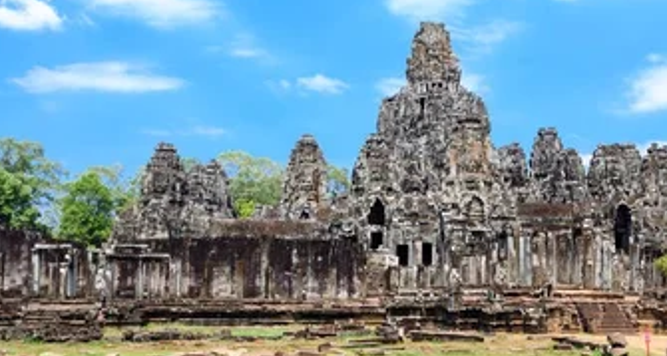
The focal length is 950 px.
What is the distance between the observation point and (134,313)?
32.7 metres

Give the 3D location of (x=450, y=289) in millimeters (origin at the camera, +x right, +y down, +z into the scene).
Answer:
(4319, 4103, 34669)

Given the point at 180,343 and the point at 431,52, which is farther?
the point at 431,52

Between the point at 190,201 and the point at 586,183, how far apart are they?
21.5 meters

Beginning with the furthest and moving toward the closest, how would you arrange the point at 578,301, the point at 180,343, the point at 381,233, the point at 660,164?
the point at 660,164
the point at 381,233
the point at 578,301
the point at 180,343

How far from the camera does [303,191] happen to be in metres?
54.9

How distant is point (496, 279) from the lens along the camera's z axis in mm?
37168

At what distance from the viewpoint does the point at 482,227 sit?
3735 centimetres

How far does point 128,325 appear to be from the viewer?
32332mm

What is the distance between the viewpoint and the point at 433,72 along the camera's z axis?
56.2 meters

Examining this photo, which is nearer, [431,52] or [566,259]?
[566,259]

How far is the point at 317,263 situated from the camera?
34.9m

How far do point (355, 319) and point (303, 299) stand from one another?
9.17ft

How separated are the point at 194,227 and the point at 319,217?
321 inches

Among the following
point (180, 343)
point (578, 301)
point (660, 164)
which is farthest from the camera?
point (660, 164)

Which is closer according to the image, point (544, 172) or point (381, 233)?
point (381, 233)

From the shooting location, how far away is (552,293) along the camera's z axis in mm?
36130

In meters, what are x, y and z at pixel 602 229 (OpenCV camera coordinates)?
(11.13, 2.15, 38.56)

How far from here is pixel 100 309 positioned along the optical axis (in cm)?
3311

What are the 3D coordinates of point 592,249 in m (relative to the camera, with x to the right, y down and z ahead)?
(10.64, 2.95, 38.29)

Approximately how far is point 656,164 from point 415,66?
15.4m

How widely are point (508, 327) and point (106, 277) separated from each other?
48.0 feet

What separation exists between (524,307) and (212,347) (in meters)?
11.8
